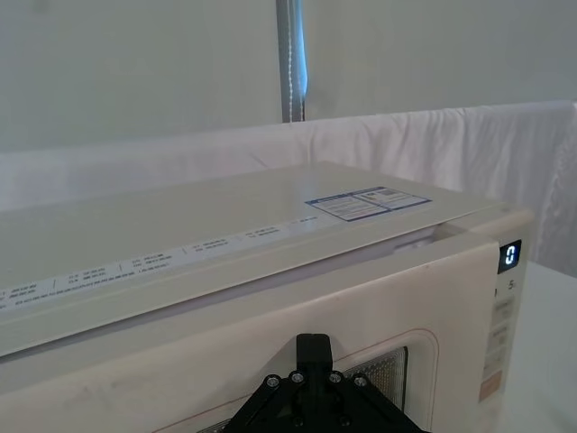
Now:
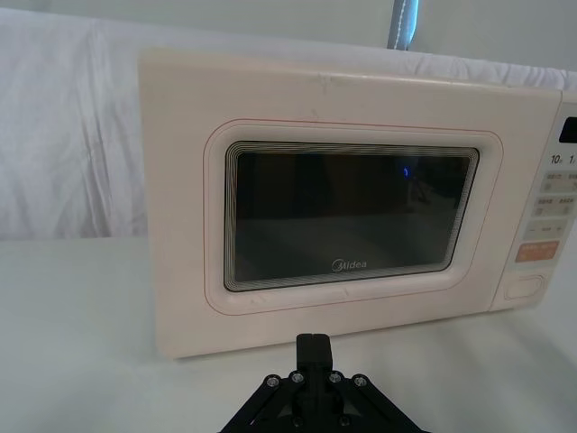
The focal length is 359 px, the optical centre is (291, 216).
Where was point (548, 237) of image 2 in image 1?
[493, 371]
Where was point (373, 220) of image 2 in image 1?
out of view
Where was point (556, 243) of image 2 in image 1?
[499, 372]
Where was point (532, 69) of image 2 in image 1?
[431, 114]
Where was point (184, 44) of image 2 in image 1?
[9, 179]
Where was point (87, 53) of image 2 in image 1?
out of view
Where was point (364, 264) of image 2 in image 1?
out of view
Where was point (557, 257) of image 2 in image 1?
[504, 383]
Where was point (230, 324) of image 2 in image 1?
out of view
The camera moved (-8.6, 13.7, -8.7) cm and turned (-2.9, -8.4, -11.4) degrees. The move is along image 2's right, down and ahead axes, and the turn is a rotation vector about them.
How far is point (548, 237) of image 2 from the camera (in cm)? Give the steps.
Same point in image 1: (493, 371)
Lens distortion: small
Corrected for the turn = (493, 371) rotated by (2.9, 8.4, 11.4) degrees = (526, 408)
Disparity in y = 408 - 237 = 171 px
Pixels from centre = 408 - 216 = 192 px
Depth = (focal length * move down - pixels from centre * move ahead) / disparity = (359 * 13.7 - 192 * (-8.7)) / 171 = (4918.3 - (-1670.4)) / 171 = 6588.7 / 171 = 38.5 cm
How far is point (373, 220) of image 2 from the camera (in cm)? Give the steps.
Same point in image 1: out of view, so can't triangulate
Estimated depth ~ 31.4 cm
